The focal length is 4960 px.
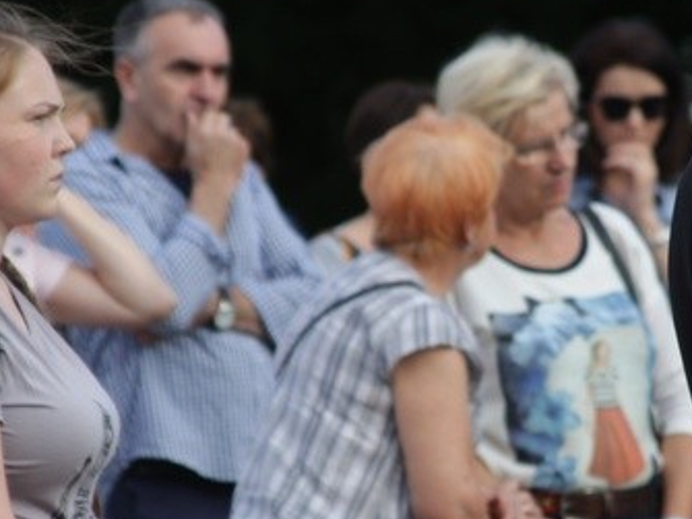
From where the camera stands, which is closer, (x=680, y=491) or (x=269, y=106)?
(x=680, y=491)

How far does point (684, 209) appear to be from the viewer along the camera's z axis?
708 centimetres

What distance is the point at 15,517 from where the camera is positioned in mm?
8433

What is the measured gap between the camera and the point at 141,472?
40.9ft

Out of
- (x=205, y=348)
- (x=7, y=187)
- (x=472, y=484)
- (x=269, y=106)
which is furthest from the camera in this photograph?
(x=269, y=106)

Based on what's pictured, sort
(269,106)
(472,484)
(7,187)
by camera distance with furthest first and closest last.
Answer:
(269,106), (472,484), (7,187)

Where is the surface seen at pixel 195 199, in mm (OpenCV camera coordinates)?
(-403, -160, 13299)

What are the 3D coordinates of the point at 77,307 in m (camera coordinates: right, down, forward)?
(-0.65, 0.12, 12.07)

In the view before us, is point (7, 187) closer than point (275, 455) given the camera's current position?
Yes

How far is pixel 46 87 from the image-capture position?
29.2ft

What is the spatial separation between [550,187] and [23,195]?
3074 millimetres

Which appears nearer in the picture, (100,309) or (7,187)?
(7,187)

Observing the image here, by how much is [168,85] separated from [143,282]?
1.74 meters

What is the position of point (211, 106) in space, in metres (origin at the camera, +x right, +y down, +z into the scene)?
(-0.37, -0.42, 13.64)

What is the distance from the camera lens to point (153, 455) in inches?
485

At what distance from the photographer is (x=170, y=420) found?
1246cm

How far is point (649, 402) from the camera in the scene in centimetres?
1144

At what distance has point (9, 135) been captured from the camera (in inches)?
344

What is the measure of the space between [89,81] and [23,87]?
455 inches

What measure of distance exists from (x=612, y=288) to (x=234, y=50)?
15475mm

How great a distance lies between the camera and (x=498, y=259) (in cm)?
1134

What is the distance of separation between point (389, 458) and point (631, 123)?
4119 millimetres

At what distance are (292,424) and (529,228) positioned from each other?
4.41 feet
